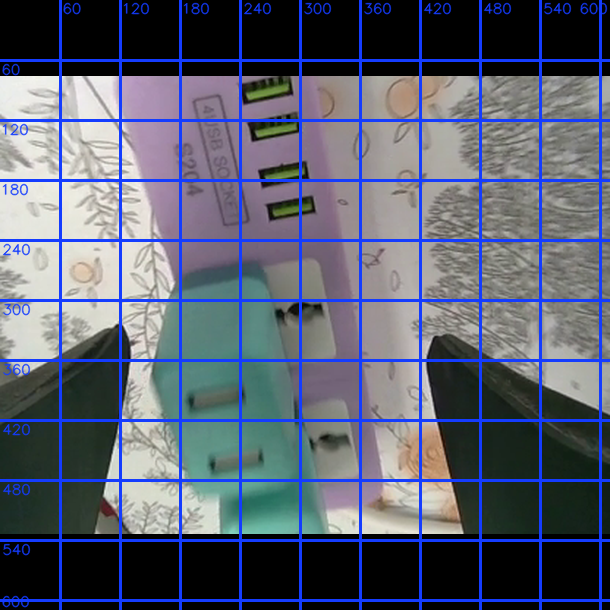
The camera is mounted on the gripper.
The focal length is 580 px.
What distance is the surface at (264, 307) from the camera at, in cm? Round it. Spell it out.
fourteen centimetres

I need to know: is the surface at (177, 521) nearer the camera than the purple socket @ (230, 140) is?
nope

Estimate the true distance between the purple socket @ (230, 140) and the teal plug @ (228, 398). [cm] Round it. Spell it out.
six centimetres

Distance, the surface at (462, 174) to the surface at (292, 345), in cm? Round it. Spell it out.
seven centimetres

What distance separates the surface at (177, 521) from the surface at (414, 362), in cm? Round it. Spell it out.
twelve centimetres

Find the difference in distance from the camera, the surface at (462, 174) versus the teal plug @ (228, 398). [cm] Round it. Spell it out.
six centimetres

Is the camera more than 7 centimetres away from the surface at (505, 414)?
yep

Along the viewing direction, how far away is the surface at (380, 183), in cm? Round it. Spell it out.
eighteen centimetres

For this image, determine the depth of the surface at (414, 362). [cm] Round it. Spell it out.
twenty-one centimetres

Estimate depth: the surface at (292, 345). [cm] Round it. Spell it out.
seventeen centimetres

